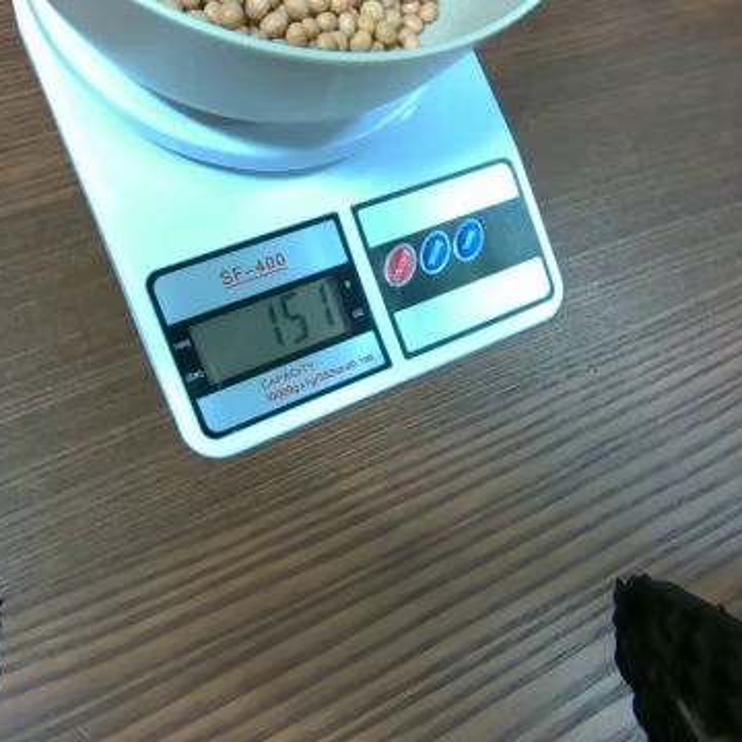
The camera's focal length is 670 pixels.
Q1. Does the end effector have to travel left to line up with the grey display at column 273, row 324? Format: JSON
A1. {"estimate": true}

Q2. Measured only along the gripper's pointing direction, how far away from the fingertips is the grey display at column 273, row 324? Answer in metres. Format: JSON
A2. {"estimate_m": 0.131}

